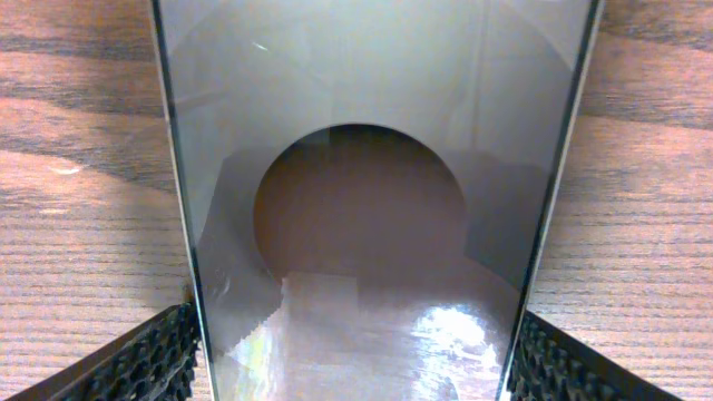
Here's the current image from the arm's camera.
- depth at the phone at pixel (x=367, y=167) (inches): 3.1
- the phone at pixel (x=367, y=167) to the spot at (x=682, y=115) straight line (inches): 2.7
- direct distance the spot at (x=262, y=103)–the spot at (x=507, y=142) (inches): 2.0
